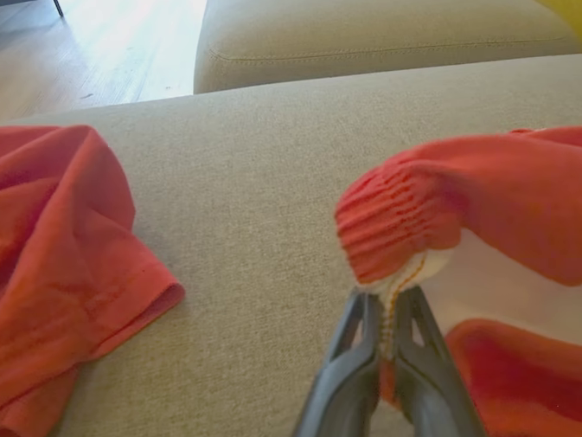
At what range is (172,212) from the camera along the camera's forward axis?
24.1 centimetres

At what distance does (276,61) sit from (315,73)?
0.050 metres

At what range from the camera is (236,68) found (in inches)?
22.61

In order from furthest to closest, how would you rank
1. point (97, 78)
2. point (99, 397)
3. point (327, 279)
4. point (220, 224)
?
1. point (97, 78)
2. point (220, 224)
3. point (327, 279)
4. point (99, 397)

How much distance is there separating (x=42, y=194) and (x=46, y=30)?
2132 millimetres

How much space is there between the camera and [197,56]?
0.649m

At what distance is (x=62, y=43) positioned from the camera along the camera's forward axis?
183.6cm

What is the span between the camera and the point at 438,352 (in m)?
0.075

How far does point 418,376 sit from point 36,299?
0.138 m

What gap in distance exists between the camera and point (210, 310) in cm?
18.5

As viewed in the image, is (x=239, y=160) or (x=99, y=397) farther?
(x=239, y=160)

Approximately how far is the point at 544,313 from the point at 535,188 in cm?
3.8

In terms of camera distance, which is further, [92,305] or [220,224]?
[220,224]

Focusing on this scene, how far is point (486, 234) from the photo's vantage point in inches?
3.78

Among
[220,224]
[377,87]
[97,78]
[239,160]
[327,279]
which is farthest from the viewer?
[97,78]

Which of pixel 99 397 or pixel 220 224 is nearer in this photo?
pixel 99 397

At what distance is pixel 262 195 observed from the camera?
24.1 cm

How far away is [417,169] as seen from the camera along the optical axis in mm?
92

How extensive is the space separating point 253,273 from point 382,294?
112mm

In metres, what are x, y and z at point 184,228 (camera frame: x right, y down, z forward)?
(-0.052, 0.005, 0.229)

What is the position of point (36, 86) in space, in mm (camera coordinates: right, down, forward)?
(-776, -407, 1522)

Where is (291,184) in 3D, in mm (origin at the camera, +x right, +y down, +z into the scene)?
(1, -19, 245)

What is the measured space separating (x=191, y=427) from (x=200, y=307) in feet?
0.167
